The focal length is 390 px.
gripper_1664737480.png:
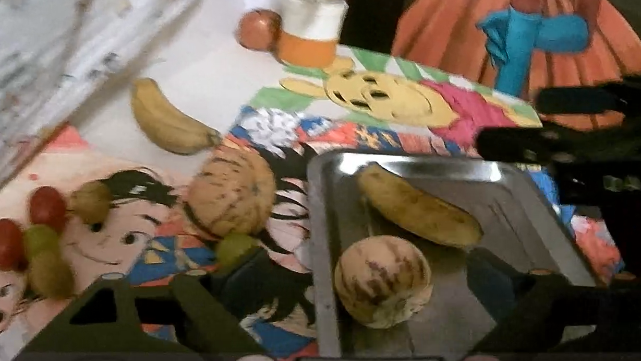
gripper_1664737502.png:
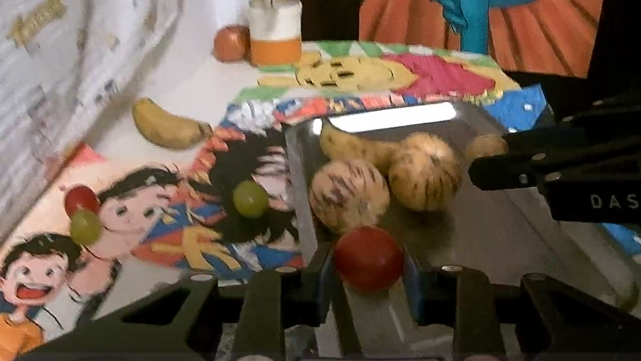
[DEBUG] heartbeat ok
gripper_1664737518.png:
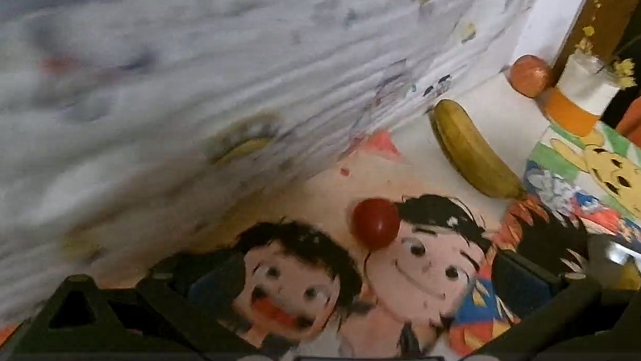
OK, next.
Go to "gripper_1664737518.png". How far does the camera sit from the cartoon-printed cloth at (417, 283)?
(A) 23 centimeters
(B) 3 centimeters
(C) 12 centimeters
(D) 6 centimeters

(A)

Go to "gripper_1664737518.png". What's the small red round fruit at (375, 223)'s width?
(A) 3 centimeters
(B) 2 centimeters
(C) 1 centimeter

(A)

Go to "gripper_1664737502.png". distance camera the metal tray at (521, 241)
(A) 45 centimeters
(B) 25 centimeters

(B)

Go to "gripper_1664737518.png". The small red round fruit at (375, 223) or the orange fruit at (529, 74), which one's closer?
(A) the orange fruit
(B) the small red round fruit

(B)

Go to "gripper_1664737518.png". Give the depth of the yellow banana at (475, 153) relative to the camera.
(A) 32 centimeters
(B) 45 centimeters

(A)

